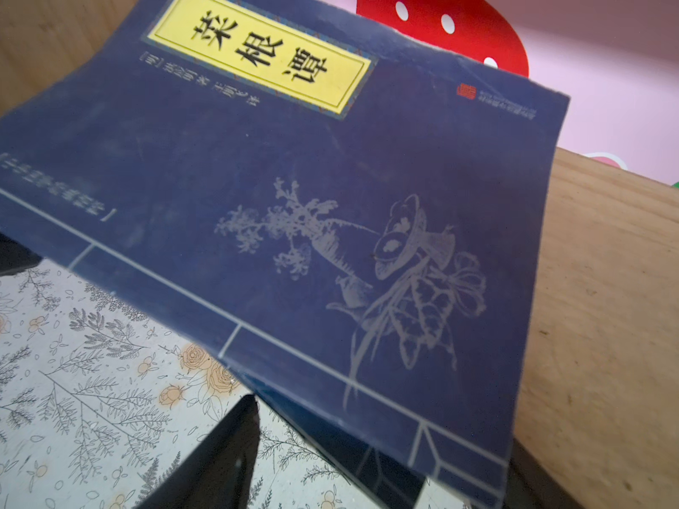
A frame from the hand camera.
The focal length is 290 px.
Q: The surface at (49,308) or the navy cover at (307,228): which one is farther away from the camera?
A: Given the surface at (49,308) and the navy cover at (307,228), the farther one from the lens is the surface at (49,308).
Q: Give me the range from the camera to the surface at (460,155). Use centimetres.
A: The depth of the surface at (460,155) is 10.5 centimetres.
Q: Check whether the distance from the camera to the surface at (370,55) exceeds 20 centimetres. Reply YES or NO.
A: NO.
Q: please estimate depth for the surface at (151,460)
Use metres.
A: The camera is separated from the surface at (151,460) by 0.277 metres.
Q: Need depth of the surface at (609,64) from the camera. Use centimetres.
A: The depth of the surface at (609,64) is 19.8 centimetres.
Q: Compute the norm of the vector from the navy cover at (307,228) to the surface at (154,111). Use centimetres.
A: Between the navy cover at (307,228) and the surface at (154,111), the distance is 7.3 centimetres.
